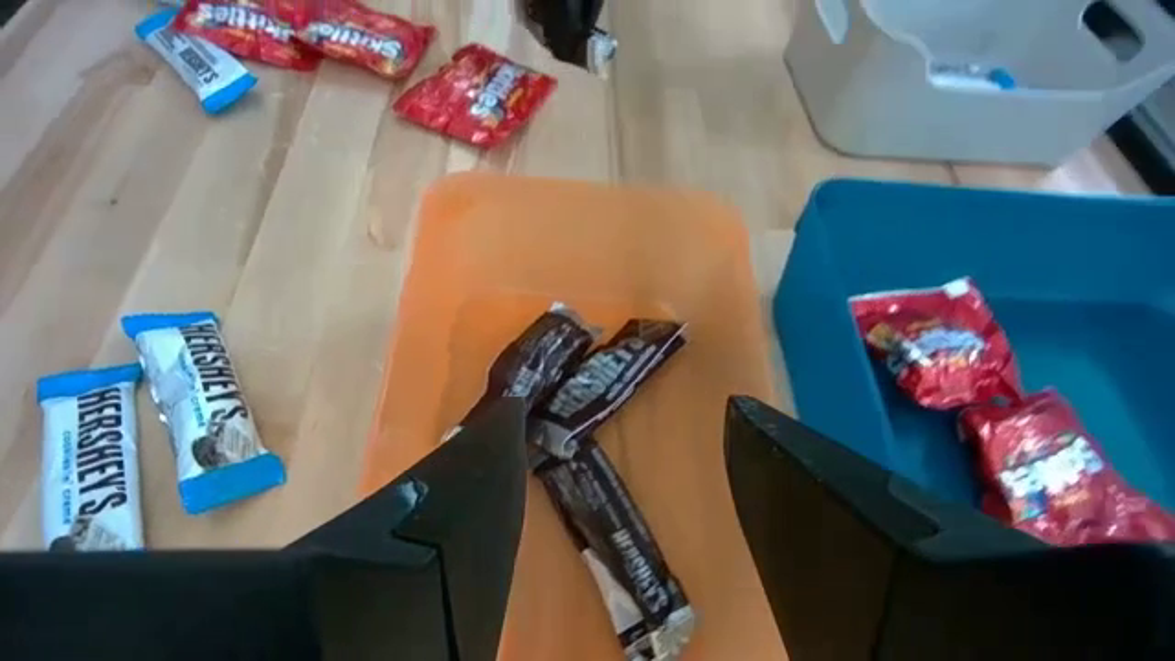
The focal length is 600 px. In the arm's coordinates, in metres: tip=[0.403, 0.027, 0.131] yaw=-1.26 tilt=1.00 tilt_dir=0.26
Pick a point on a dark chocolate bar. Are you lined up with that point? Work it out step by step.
Dark chocolate bar: pixel (621, 364)
Spot straight below the gripper: (587, 598)
Gap right in the picture: about 0.013 m
Gap up in the picture: about 0.088 m
Picture right, in the arm's axes = (cos(yaw), sin(yaw)) = (cos(-1.26), sin(-1.26)) = (0.306, -0.952)
Picture up, in the arm's axes = (-sin(yaw), cos(yaw)) = (0.952, 0.306)
Move = gap right * picture right + gap up * picture up = 0.013 * (0.306, -0.952) + 0.088 * (0.952, 0.306) = (0.088, 0.015) m
New position = tip + move = (0.403, 0.027) + (0.088, 0.015) = (0.491, 0.042) m
Length of the move = sqrt(0.088^2 + 0.015^2) = 0.089 m
Lined up (within 0.02 m)? 0.089 >= 0.02, so no
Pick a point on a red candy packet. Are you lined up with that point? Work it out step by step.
Red candy packet: pixel (1058, 494)
Spot straight below the gripper: (587, 598)
Gap right in the picture: about 0.192 m
Gap up in the picture: about 0.040 m
Picture right, in the arm's axes = (cos(yaw), sin(yaw)) = (cos(-1.26), sin(-1.26)) = (0.306, -0.952)
Picture up, in the arm's axes = (-sin(yaw), cos(yaw)) = (0.952, 0.306)
Move = gap right * picture right + gap up * picture up = 0.192 * (0.306, -0.952) + 0.040 * (0.952, 0.306) = (0.097, -0.171) m
New position = tip + move = (0.403, 0.027) + (0.097, -0.171) = (0.500, -0.144) m
Length of the move = sqrt(0.097^2 + (-0.171)^2) = 0.197 m
Lined up (within 0.02 m)? 0.197 >= 0.02, so no
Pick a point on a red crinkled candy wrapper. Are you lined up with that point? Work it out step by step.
Red crinkled candy wrapper: pixel (483, 94)
Spot straight below the gripper: (587, 598)
Gap right in the picture: about -0.064 m
Gap up in the picture: about 0.274 m
Picture right, in the arm's axes = (cos(yaw), sin(yaw)) = (cos(-1.26), sin(-1.26)) = (0.306, -0.952)
Picture up, in the arm's axes = (-sin(yaw), cos(yaw)) = (0.952, 0.306)
Move = gap right * picture right + gap up * picture up = -0.064 * (0.306, -0.952) + 0.274 * (0.952, 0.306) = (0.241, 0.145) m
New position = tip + move = (0.403, 0.027) + (0.241, 0.145) = (0.644, 0.172) m
Length of the move = sqrt(0.241^2 + 0.145^2) = 0.281 m
Lined up (within 0.02 m)? 0.281 >= 0.02, so no
